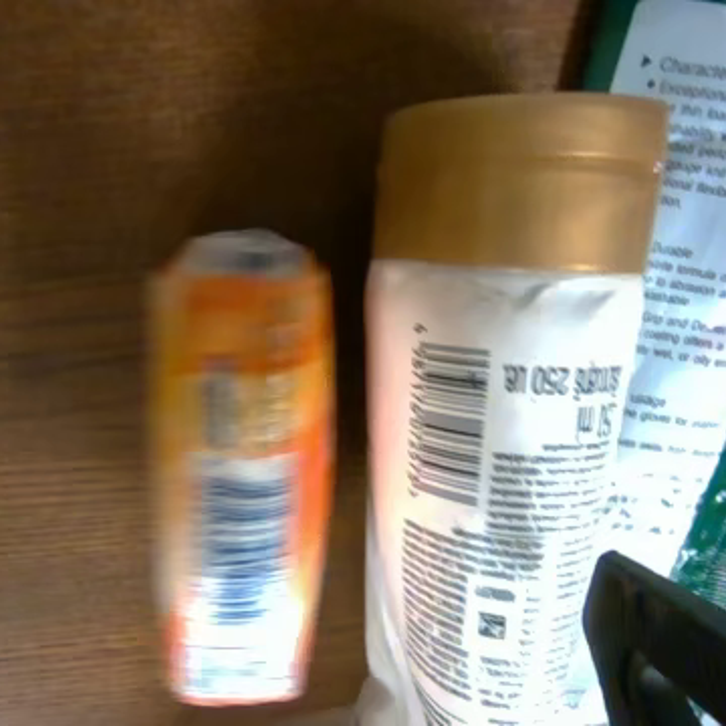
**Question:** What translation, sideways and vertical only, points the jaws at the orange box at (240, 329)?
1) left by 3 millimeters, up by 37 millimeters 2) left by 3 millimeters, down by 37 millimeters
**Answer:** 1

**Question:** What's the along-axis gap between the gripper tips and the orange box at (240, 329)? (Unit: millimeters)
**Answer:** 13 millimeters

